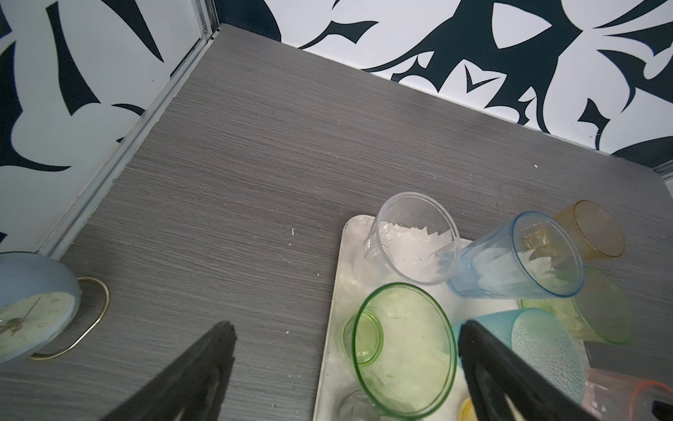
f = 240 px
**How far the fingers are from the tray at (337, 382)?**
roughly 22.4 cm

